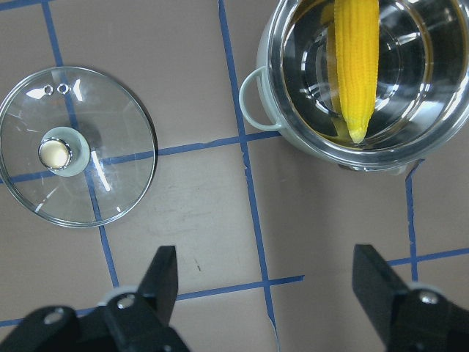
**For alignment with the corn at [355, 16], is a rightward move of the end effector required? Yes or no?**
Yes.

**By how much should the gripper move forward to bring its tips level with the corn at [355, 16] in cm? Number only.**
27.6

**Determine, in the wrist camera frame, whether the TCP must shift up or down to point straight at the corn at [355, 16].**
up

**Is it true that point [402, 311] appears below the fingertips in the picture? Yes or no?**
Yes.

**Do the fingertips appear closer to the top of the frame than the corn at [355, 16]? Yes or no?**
No.

